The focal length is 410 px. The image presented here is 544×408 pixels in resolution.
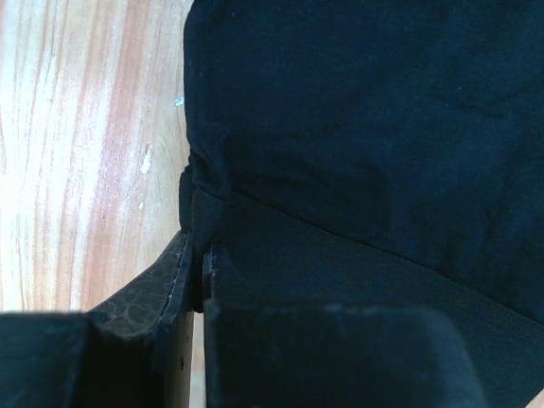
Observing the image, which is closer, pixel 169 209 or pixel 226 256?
pixel 226 256

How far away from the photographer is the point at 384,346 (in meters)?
0.034

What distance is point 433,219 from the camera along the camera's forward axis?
0.155 m

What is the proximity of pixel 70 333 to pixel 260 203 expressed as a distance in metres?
0.118

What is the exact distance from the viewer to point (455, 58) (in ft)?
0.458

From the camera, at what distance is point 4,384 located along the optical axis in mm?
28

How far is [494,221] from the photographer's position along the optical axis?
15.7cm

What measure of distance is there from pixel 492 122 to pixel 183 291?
119 millimetres

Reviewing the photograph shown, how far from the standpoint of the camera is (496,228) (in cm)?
15.8

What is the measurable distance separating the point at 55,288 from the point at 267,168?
95 mm

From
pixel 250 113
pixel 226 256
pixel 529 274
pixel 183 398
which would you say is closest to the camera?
pixel 183 398

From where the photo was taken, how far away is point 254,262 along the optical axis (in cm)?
15.6

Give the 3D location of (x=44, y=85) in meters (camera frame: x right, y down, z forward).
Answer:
(-0.079, -0.041, 0.131)

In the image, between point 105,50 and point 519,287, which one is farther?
point 519,287

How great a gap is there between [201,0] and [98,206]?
0.081 meters

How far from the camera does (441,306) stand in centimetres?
16.7

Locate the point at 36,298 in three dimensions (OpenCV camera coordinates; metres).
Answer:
(-0.093, 0.038, 0.150)

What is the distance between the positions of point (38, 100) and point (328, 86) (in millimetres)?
100

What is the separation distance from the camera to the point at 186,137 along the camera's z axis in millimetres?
141

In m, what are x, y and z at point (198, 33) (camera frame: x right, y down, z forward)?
(-0.025, -0.056, 0.131)

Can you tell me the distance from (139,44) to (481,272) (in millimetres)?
150

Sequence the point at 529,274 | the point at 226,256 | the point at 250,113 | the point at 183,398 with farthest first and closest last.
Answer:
the point at 529,274 → the point at 250,113 → the point at 226,256 → the point at 183,398

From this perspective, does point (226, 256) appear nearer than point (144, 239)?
Yes
